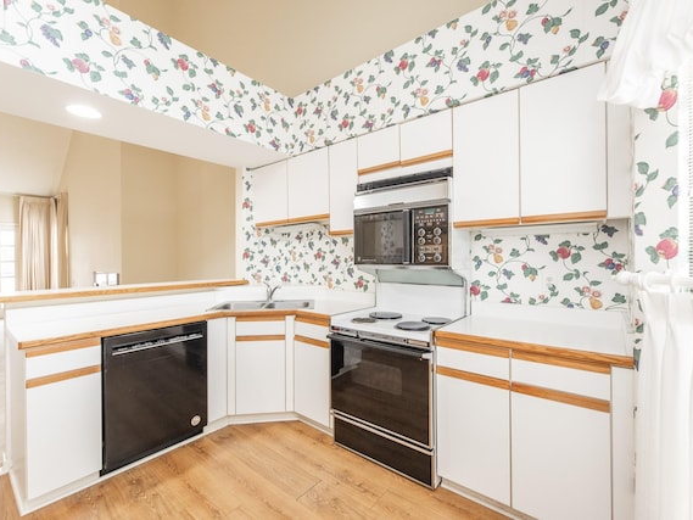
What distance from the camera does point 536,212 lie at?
1.74 meters

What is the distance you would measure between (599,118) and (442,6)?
1420 mm

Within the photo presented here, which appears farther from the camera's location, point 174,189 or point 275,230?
point 174,189

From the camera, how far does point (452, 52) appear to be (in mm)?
2099

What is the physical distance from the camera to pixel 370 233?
2.33 meters

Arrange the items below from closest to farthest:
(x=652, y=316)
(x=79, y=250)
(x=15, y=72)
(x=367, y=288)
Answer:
1. (x=652, y=316)
2. (x=15, y=72)
3. (x=367, y=288)
4. (x=79, y=250)

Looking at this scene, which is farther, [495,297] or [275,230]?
[275,230]

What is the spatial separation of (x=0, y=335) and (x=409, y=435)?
7.34m

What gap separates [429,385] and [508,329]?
0.53 metres

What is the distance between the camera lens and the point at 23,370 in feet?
5.65

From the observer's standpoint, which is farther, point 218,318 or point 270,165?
point 270,165

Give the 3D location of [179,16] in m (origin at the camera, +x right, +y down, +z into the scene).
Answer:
(-2.30, -3.37, 4.67)

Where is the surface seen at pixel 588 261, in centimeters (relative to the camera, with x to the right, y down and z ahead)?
(136, 1, 185)

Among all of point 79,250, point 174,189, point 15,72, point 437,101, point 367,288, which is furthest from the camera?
point 79,250

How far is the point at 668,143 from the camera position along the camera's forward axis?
119 cm

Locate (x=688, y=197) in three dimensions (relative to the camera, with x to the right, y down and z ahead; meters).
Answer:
(1.22, -0.22, 1.16)

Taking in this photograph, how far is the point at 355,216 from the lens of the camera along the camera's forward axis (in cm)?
242

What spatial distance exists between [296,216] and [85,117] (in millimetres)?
1547

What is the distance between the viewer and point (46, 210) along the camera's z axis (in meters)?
7.46

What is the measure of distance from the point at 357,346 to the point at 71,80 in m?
2.10

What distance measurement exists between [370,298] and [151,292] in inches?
68.6

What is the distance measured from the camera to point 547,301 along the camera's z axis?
198 centimetres

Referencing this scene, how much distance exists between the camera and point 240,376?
258 centimetres
